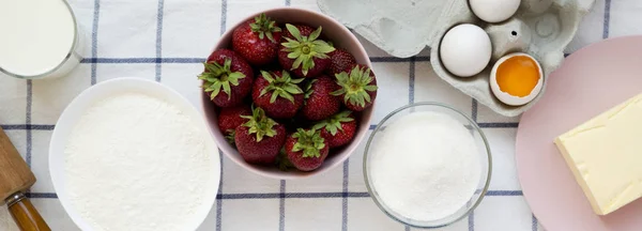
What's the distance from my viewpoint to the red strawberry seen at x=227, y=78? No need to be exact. 96 cm.
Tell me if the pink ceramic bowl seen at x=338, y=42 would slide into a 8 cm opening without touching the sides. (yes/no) No.
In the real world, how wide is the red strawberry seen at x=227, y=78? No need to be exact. 4 cm.
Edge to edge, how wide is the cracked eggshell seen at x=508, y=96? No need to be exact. 4 cm.
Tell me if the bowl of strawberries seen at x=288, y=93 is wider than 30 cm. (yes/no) No.
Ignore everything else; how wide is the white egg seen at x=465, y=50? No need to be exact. 4 cm.
